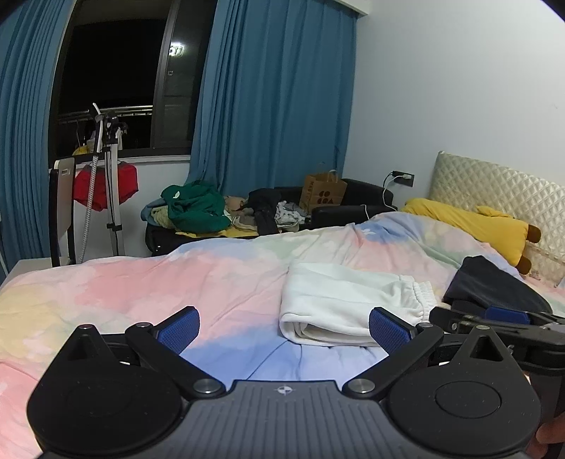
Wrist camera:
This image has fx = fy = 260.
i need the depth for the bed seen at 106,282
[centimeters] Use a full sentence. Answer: The distance from the camera to the bed seen at 106,282 is 56.3cm.
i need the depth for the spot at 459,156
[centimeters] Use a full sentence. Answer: The distance from the camera to the spot at 459,156 is 128.5cm.
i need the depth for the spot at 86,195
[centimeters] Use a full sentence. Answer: The distance from the camera to the spot at 86,195 is 112.8cm.
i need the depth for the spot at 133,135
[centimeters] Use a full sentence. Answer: The distance from the camera to the spot at 133,135 is 171.8cm.
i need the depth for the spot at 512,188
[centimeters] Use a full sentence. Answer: The distance from the camera to the spot at 512,188 is 100.1cm.
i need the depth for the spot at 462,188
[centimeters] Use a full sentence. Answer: The distance from the camera to the spot at 462,188 is 128.7cm.
